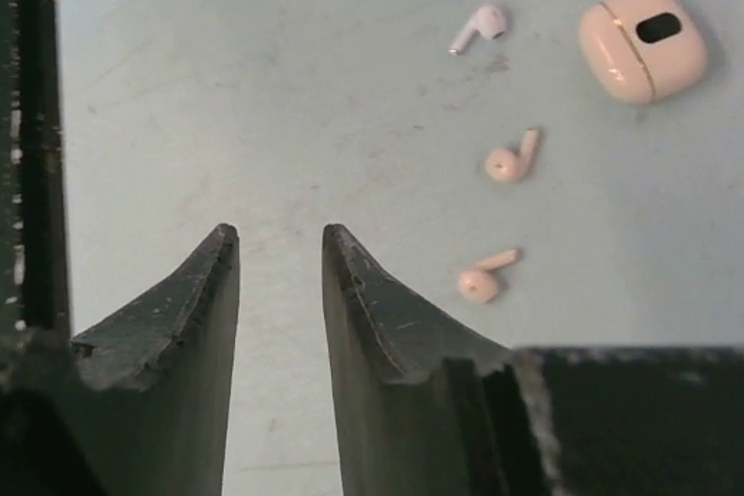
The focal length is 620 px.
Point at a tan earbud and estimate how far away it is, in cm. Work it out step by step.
Location: (509, 165)
Edge pixels: (490, 175), (536, 146)
Size in pixels = sqrt((536 - 490)**2 + (175 - 146)**2) = 54 px
Real size ~ 2.7 cm
Distance = focal length * real size / size in pixels = 620 * 2.7 / 54 = 31.0 cm
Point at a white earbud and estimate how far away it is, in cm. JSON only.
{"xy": [488, 22], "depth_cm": 32.2}
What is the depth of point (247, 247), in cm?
33.8
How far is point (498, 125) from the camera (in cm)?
31.1
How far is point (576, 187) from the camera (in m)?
0.29
